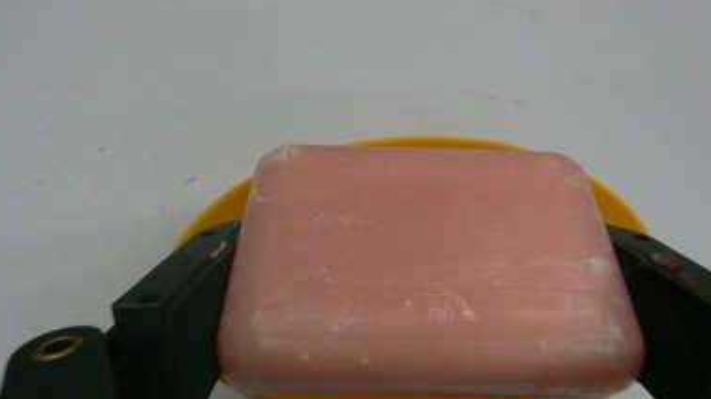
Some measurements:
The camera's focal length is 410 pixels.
Q1. How long would the pink soap bar be if I held it up to a ruler? Measure in inches. Number only.
A1. 2.8

Q2. How much is the width of the pink soap bar? Measure in inches. Number only.
A2. 1.9

Q3. distance from camera to the pink soap bar? Measure in inches. Number only.
A3. 2.9

